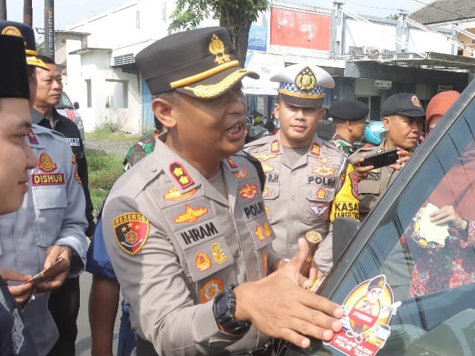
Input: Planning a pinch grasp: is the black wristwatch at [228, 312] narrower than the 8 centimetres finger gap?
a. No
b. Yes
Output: b.
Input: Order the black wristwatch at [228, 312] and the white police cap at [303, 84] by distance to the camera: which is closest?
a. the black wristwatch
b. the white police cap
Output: a.
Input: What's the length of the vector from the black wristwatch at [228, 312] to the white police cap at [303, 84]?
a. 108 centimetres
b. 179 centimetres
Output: b.
